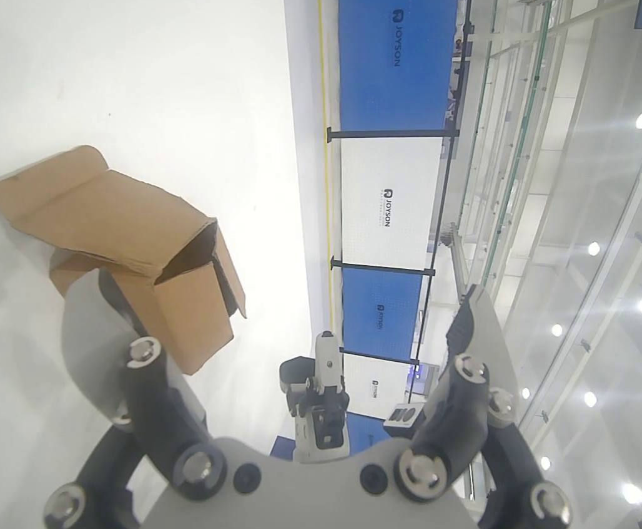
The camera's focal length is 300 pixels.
I want to know how far the carton at pixel (112, 231) is from the camera. 0.6 ft.
Which is the more faraway one, the point at (418, 187) or the point at (509, 208)? The point at (509, 208).
Would the point at (406, 95) be more than 20 ft from the camera in this shot? No.
For my depth test, please say which of the point at (90, 168) and the point at (59, 242) is the farther object. The point at (90, 168).
So how far is the point at (90, 168) from the carton at pixel (112, 231)? 0.2 ft.
Depth of the point at (391, 62) from the viewer? 8.5 ft.
Estimate the distance between the camera and the point at (40, 225). 0.5 ft.
